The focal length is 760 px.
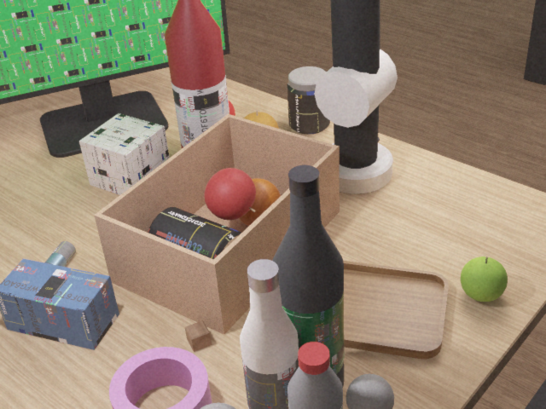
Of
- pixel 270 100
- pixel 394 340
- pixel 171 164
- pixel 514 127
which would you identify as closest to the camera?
pixel 394 340

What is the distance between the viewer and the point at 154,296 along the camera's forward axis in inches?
40.55

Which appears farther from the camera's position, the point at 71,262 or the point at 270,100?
the point at 270,100

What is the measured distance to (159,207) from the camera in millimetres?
1112

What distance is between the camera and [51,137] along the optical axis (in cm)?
139.1

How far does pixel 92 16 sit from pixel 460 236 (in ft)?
2.362

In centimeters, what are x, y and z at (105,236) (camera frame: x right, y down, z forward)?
(-22.4, 4.3, 102.0)

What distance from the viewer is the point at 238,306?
3.259ft

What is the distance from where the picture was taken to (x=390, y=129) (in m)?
2.596

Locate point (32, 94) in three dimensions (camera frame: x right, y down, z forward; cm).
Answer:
(-42.5, -19.5, 135.0)

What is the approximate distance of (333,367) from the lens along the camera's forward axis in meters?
0.859

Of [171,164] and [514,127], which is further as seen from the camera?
[514,127]

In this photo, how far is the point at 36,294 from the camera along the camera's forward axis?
3.158 feet

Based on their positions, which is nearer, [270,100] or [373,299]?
[373,299]

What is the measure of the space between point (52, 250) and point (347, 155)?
1.556 ft

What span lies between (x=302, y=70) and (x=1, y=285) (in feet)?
2.105

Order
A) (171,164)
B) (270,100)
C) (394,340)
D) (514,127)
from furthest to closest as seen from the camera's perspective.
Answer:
(514,127) → (270,100) → (171,164) → (394,340)

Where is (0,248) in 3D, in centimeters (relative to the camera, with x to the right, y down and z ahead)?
(-41.2, 6.6, 115.5)

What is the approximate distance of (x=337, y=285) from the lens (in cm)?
79.2

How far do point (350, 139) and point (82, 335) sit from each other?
0.497 m

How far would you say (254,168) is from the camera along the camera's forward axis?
48.21 inches

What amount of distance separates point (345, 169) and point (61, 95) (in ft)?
2.162

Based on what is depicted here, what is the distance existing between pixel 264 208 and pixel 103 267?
248mm
